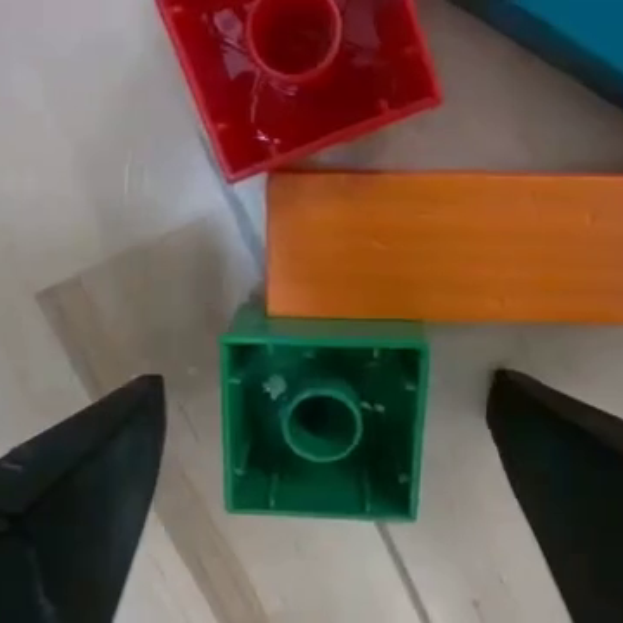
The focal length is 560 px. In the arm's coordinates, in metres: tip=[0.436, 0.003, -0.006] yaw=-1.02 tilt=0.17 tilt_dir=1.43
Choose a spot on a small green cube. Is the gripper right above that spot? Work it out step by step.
Small green cube: pixel (322, 430)
Going straight down, the gripper lands at: (345, 405)
Offset right in the image: about -0.003 m
Offset up in the image: about 0.003 m
Image right, in the arm's axes = (cos(yaw), sin(yaw)) = (cos(-1.02), sin(-1.02)) = (0.523, -0.852)
Image up, in the arm's axes = (-sin(yaw), cos(yaw)) = (0.852, 0.523)
Move = offset right * image right + offset up * image up = -0.003 * (0.523, -0.852) + 0.003 * (0.852, 0.523) = (0.001, 0.004) m
Target = tip + move = (0.436, 0.003) + (0.001, 0.004) = (0.437, 0.007) m
Length of the move = sqrt(0.001^2 + 0.004^2) = 0.004 m
Lined up (within 0.02 m)? 0.004 < 0.02, so yes
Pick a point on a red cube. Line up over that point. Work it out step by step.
Red cube: pixel (296, 68)
Going straight down, the gripper lands at: (345, 405)
Offset right in the image: about -0.007 m
Offset up in the image: about 0.059 m
Image right, in the arm's axes = (cos(yaw), sin(yaw)) = (cos(-1.02), sin(-1.02)) = (0.523, -0.852)
Image up, in the arm's axes = (-sin(yaw), cos(yaw)) = (0.852, 0.523)
Move = offset right * image right + offset up * image up = -0.007 * (0.523, -0.852) + 0.059 * (0.852, 0.523) = (0.047, 0.037) m
Target = tip + move = (0.436, 0.003) + (0.047, 0.037) = (0.483, 0.040) m
Length of the move = sqrt(0.047^2 + 0.037^2) = 0.060 m
Lined up before moving (within 0.02 m)? 0.060 >= 0.02, so no
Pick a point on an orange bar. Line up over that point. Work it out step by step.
Orange bar: pixel (504, 246)
Going straight down, the gripper lands at: (345, 405)
Offset right in the image: about 0.025 m
Offset up in the image: about 0.033 m
Image right, in the arm's axes = (cos(yaw), sin(yaw)) = (cos(-1.02), sin(-1.02)) = (0.523, -0.852)
Image up, in the arm's axes = (-sin(yaw), cos(yaw)) = (0.852, 0.523)
Move = offset right * image right + offset up * image up = 0.025 * (0.523, -0.852) + 0.033 * (0.852, 0.523) = (0.041, -0.004) m
Target = tip + move = (0.436, 0.003) + (0.041, -0.004) = (0.477, -0.001) m
Length of the move = sqrt(0.041^2 + (-0.004)^2) = 0.041 m
Lined up before moving (within 0.02 m)? 0.041 >= 0.02, so no
